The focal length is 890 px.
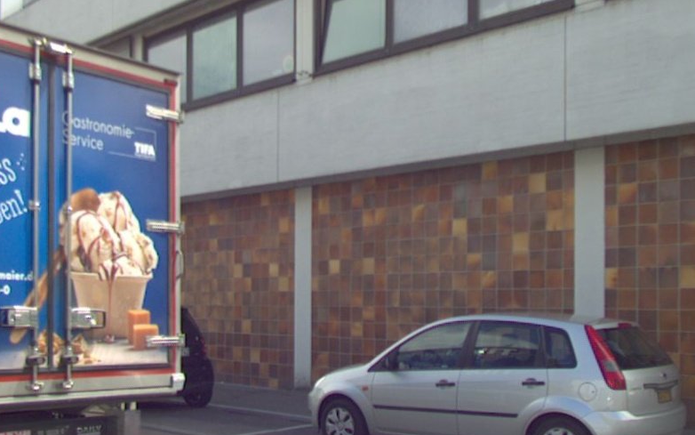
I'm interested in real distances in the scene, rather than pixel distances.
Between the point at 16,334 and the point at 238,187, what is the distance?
6.62 feet

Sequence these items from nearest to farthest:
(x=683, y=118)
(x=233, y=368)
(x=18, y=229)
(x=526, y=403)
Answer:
1. (x=18, y=229)
2. (x=233, y=368)
3. (x=526, y=403)
4. (x=683, y=118)

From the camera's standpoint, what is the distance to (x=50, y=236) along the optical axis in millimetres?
4738

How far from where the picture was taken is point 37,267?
4660 millimetres

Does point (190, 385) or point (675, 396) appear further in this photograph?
point (675, 396)

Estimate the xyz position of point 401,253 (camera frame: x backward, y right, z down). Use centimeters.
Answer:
(-1365, 79, 54)

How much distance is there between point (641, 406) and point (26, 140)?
5468 millimetres

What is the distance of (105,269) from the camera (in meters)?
4.95

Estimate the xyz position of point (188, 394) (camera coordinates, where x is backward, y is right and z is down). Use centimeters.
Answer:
(-552, -102, 110)

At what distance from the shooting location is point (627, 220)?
36.9 ft

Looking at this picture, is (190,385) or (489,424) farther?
(489,424)

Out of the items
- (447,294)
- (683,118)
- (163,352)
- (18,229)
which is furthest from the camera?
(447,294)

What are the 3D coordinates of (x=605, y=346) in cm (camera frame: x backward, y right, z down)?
(-789, 222, 110)

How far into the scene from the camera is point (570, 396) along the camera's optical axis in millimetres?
7713

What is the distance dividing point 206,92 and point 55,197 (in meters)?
1.45

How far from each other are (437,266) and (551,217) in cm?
194

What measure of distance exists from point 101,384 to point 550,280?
806 centimetres

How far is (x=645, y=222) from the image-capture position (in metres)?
11.1

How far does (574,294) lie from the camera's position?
11.6 m

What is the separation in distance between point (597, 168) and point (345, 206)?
14.1 feet

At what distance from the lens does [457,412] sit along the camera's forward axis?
27.5ft

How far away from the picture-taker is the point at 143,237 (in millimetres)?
5258

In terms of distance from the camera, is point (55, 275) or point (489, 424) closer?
point (55, 275)
